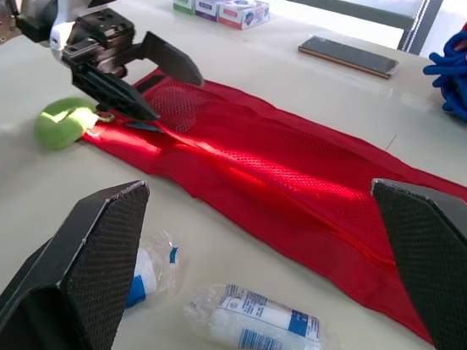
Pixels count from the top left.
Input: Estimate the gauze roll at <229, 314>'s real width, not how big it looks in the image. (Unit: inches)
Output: 1.2
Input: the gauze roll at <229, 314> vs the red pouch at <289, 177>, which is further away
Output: red pouch
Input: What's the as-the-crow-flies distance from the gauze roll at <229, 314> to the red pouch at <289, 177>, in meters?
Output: 0.135
